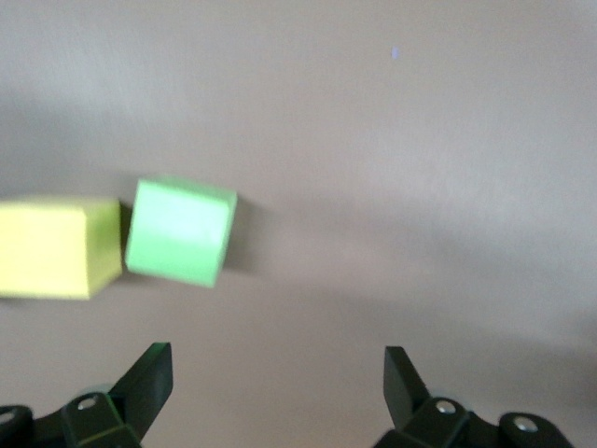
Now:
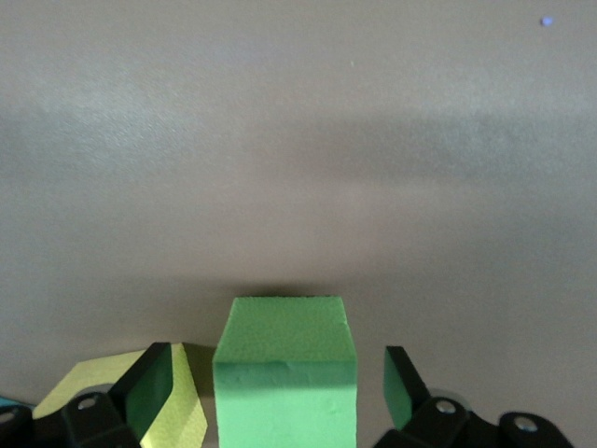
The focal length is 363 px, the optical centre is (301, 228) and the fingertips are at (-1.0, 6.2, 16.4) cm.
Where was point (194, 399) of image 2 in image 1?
[115, 237]
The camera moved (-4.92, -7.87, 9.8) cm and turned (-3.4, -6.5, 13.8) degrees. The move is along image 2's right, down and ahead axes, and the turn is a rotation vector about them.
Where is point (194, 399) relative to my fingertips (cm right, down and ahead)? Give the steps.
Match in image 1: (115, 237)
Lens distortion: small
With the camera's turn undone = (115, 237) rotated by (3.4, 6.5, -13.8) degrees = (169, 253)
Shift in y = 253 - 399 = -146 px
Pixels from centre = 253 - 228 = 25 px
Depth = (focal length * move down - pixels from centre * move ahead) / shift = (363 * (-7.87) - 25 * 9.8) / (-146) = (-2856.81 - 245) / (-146) = -3101.81 / (-146) = 21.2 cm
Right of the camera = (x - centre x) * depth / focal length = (194 - 301) * 21.2 / 363 = -6.2 cm
Down from the camera = (y - centre y) * depth / focal length = (399 - 228) * 21.2 / 363 = 10.0 cm
Offset = (right, down, depth) - fingertips = (-6.2, 10.0, 21.2) - (-1.0, 6.2, 16.4) = (-5.2, 3.8, 4.8) cm
Between the fingers? no
